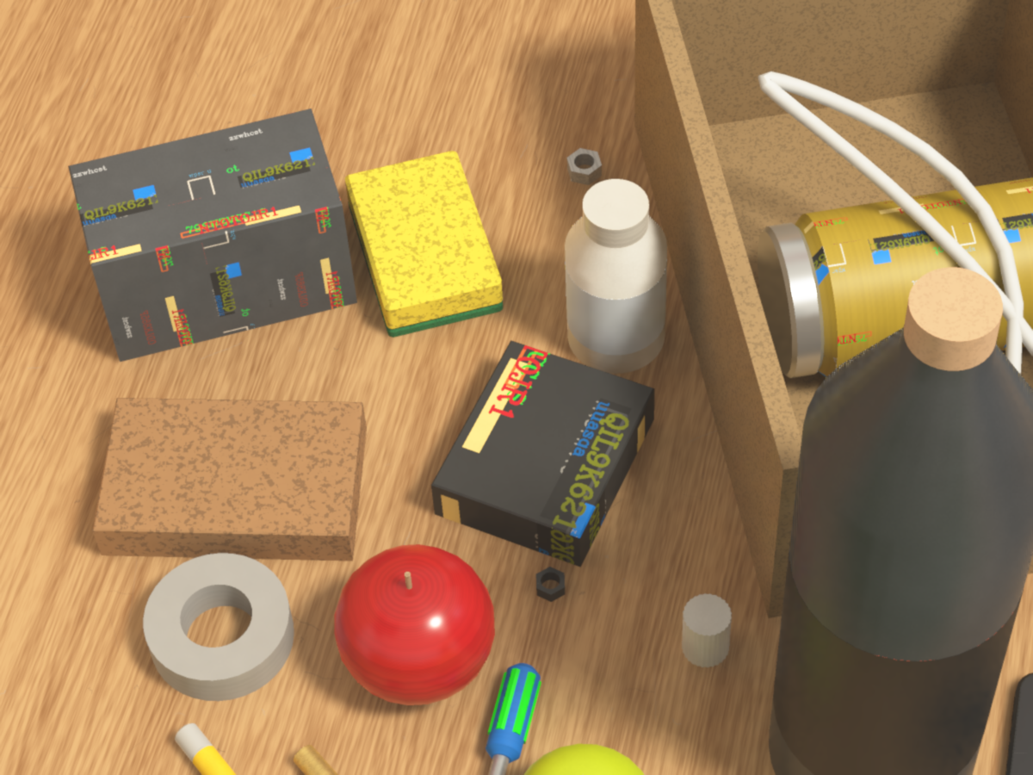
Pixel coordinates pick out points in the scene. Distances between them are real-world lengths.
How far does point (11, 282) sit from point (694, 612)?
395 mm

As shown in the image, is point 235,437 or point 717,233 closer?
point 717,233

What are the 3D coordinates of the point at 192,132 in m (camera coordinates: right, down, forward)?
(-0.170, -0.134, 1.218)

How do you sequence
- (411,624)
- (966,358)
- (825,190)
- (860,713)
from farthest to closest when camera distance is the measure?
(825,190) → (411,624) → (860,713) → (966,358)

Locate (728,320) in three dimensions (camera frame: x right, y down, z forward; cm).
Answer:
(9.3, -2.9, 101.2)

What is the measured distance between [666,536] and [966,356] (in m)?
0.337

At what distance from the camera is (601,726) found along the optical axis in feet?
3.305

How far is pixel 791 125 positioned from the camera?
1201 mm

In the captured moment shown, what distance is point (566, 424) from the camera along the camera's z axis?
1068mm

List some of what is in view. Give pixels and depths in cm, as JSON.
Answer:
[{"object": "nut", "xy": [584, 173], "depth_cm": 118.0}]

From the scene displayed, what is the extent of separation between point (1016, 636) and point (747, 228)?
0.256m

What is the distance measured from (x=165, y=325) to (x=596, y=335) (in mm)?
208

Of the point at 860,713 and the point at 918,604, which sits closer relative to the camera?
the point at 918,604

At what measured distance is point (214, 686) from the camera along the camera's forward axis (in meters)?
1.011

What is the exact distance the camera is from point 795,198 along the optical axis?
3.846 ft

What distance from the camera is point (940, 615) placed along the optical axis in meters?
0.819

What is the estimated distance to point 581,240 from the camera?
106.2 cm

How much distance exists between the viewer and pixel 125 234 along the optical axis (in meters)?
1.079
